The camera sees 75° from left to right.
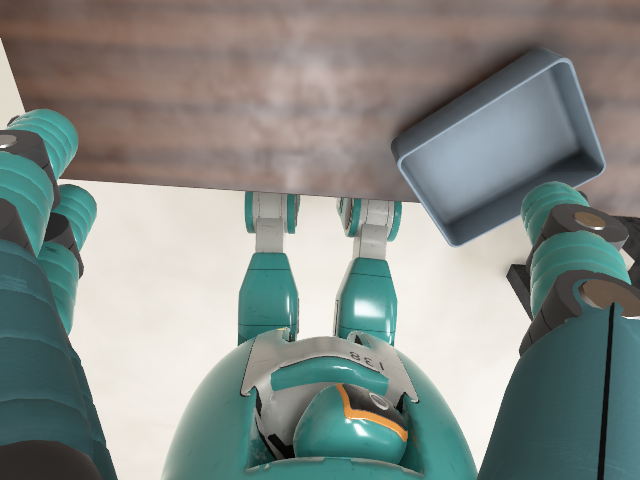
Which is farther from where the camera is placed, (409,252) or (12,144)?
(409,252)

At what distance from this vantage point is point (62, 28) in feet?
1.103

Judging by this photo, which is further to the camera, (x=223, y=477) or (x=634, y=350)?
(x=223, y=477)

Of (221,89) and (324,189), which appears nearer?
(221,89)

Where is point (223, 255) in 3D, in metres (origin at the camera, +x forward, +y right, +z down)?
(1.432, -0.332, 0.053)

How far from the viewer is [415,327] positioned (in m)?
1.651

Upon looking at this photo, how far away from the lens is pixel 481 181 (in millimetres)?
416

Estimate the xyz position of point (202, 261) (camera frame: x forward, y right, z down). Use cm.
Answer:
(144.6, -40.9, 7.5)

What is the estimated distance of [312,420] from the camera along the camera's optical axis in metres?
0.411

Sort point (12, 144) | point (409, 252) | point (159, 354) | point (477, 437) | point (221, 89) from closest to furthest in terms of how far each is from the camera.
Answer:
point (12, 144) < point (221, 89) < point (409, 252) < point (159, 354) < point (477, 437)

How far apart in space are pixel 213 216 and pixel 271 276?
639mm

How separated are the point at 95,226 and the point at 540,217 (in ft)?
4.835

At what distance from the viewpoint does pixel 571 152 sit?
39.8 centimetres

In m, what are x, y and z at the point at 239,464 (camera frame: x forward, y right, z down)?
(0.374, -0.072, 0.202)

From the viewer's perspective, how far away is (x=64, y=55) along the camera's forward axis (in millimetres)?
348

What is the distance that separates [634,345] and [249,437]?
39.4 cm

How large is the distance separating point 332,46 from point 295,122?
0.073 metres

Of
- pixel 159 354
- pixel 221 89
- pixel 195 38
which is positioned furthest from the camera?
pixel 159 354

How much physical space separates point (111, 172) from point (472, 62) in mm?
351

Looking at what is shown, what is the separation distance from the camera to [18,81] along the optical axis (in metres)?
0.360

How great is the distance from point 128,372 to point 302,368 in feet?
5.280

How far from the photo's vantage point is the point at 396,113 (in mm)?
379

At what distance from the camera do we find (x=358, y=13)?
332mm
